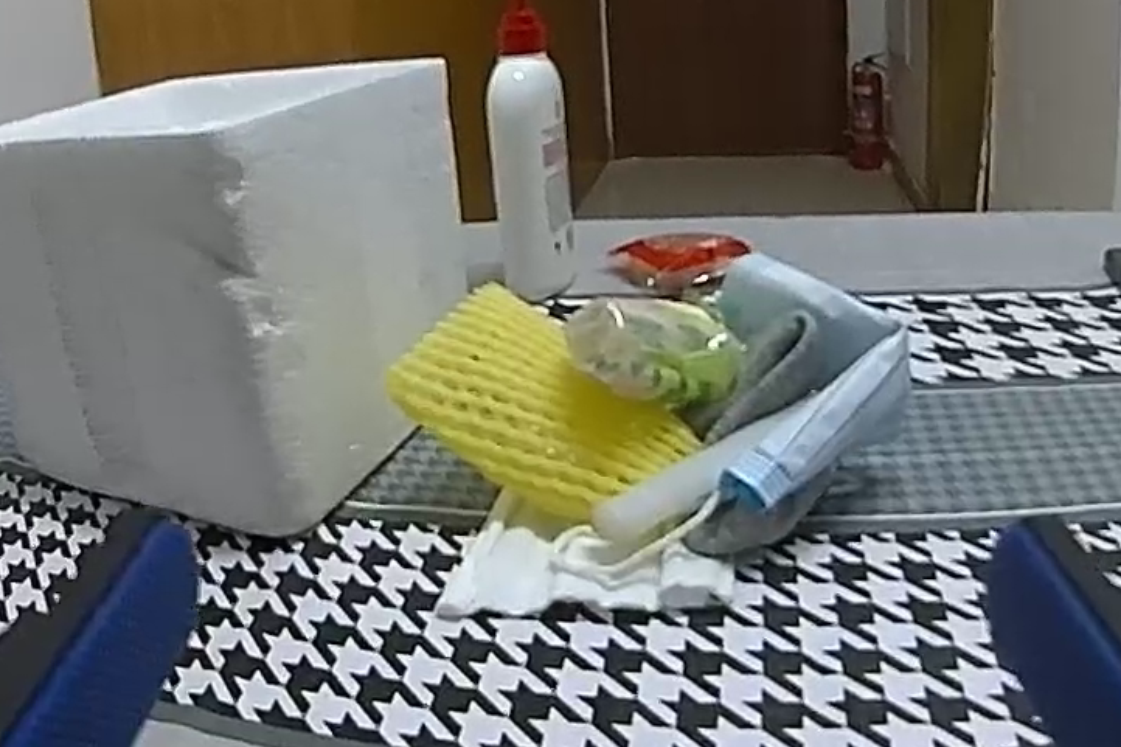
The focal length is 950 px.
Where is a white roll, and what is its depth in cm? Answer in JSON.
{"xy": [668, 507], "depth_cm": 31.7}
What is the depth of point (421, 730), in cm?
25.0
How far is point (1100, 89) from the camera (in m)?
1.397
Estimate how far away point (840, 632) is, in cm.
27.8
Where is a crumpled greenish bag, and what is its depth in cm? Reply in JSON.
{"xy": [652, 351], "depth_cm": 33.7}
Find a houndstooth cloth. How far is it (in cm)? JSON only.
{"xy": [746, 680], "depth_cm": 26.4}
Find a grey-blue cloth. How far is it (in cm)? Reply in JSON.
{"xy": [800, 328], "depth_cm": 35.7}
